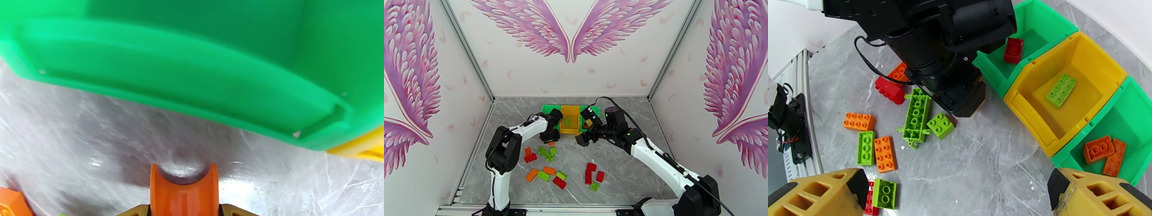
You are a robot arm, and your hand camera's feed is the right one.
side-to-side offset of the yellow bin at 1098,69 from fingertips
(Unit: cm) 24.8 cm to the right
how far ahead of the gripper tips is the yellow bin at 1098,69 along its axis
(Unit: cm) approx. 22.4 cm
